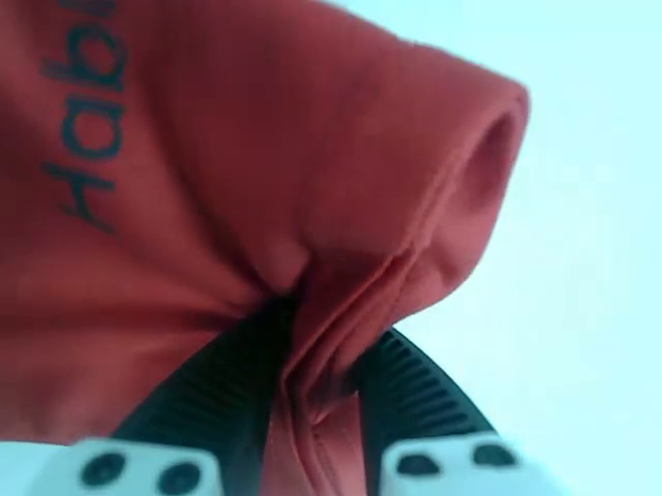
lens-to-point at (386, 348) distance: 11.1cm
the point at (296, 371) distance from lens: 11.1cm
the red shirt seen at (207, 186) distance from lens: 11.0cm
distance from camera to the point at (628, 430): 17.7cm
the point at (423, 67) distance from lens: 9.7cm
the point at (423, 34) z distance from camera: 12.9cm
